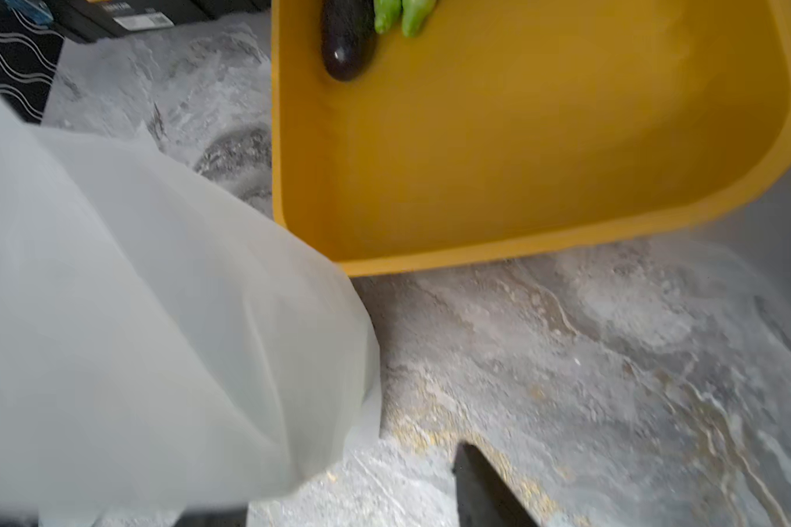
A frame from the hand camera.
The lateral move that lines the hand up with the dark eggplant seen at (347,3) is 9 millimetres left.
The approach-axis offset between the TCP and the dark eggplant seen at (347,3) is 277 millimetres.
